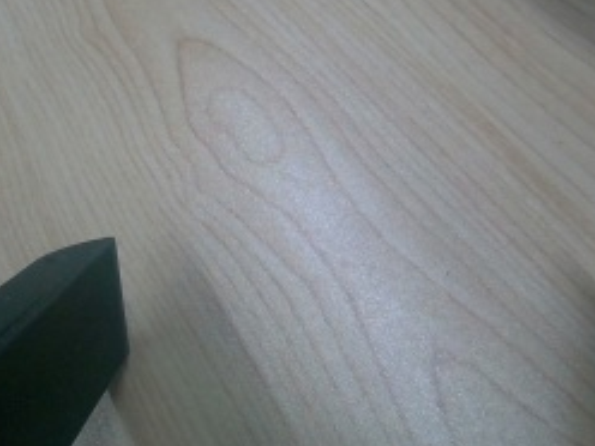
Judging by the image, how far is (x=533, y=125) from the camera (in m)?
0.11

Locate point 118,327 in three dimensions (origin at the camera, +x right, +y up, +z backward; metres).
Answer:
(-0.028, -0.016, -0.083)

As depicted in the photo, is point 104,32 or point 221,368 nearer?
point 221,368

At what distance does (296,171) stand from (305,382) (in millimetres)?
43

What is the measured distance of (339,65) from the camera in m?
0.12

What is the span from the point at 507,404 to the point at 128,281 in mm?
72

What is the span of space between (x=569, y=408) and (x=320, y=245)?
5.2 cm

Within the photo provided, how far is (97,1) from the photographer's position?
13.4cm

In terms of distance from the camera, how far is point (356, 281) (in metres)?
0.10

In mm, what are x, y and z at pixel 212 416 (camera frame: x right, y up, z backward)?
(-14, -33, -89)

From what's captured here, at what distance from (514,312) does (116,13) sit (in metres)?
0.12

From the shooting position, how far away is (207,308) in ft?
0.32

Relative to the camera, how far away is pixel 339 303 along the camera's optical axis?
0.316 feet

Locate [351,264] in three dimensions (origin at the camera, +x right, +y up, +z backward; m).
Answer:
(0.010, -0.008, -0.100)

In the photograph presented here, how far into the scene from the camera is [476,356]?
0.297 ft

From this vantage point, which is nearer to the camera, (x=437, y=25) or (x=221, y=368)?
(x=221, y=368)

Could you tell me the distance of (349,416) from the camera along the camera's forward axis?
0.09 meters

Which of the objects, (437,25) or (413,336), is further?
(437,25)

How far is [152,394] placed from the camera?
9.1cm

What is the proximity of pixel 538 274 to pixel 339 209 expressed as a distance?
0.131 ft
